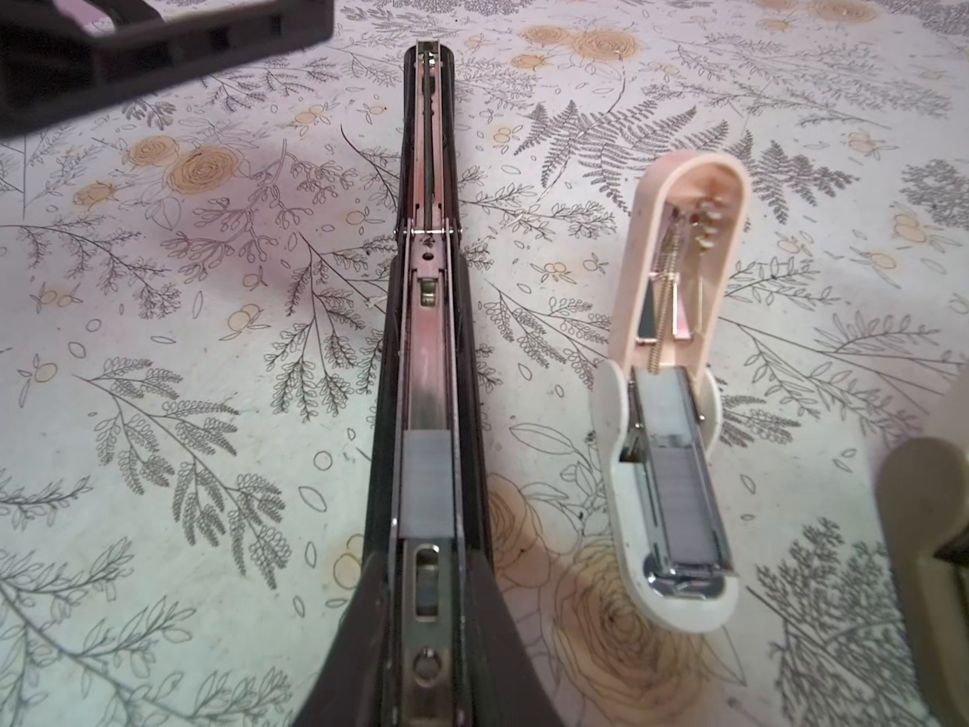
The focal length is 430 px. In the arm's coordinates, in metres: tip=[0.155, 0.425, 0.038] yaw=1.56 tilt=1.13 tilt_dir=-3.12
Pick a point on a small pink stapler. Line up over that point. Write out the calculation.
Small pink stapler: at (677, 427)
Spot straight below the gripper: (423, 578)
Gap right in the image ≈ 0.071 m
Gap up in the image ≈ 0.035 m
Image right, in the arm's axes = (cos(yaw), sin(yaw)) = (cos(1.56), sin(1.56)) = (0.011, 1.000)
Image up, in the arm's axes = (-sin(yaw), cos(yaw)) = (-1.000, 0.011)
Move = gap right × image right + gap up × image up = 0.071 × (0.011, 1.000) + 0.035 × (-1.000, 0.011) = (-0.034, 0.071) m
New position = tip + move = (0.155, 0.425) + (-0.034, 0.071) = (0.121, 0.496) m
Distance to move = √((-0.034)² + 0.071²) = 0.079 m
Already lined up (within 0.02 m)? 0.079 ≥ 0.02, so no
